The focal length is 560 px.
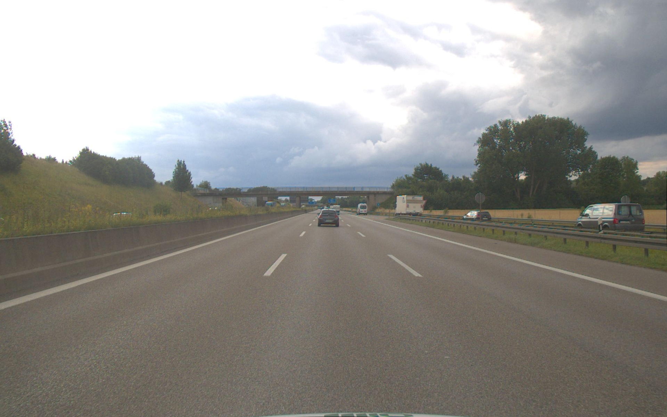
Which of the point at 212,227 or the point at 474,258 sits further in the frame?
the point at 212,227

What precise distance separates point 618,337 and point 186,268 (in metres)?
10.5

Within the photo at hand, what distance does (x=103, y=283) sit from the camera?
11444 mm

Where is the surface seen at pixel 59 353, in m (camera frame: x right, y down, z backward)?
(-2.95, 1.49, -5.93)

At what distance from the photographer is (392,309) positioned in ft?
28.5

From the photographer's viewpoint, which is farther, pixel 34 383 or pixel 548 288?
pixel 548 288

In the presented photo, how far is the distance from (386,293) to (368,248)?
11.5 m

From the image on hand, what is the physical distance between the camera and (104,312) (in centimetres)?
830

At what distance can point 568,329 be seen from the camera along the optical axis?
7.31 metres

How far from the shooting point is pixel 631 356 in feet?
19.7

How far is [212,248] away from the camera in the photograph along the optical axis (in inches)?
851

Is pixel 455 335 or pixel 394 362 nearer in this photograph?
pixel 394 362

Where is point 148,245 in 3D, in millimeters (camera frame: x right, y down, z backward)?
(-6088, 1235, -17929)

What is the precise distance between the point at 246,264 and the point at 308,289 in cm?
509

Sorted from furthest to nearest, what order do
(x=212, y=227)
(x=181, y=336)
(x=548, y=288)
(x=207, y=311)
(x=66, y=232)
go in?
(x=212, y=227)
(x=66, y=232)
(x=548, y=288)
(x=207, y=311)
(x=181, y=336)

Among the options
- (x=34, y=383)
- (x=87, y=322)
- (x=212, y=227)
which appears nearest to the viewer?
(x=34, y=383)

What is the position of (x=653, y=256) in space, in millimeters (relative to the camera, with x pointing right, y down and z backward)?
(10286, 1589, -18334)

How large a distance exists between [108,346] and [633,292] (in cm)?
938

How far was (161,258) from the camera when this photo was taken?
56.6 feet

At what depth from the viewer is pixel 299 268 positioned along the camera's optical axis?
14398mm

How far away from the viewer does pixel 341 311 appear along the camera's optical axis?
8.47 m

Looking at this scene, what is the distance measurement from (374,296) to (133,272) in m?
6.65

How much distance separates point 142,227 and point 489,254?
37.9 feet
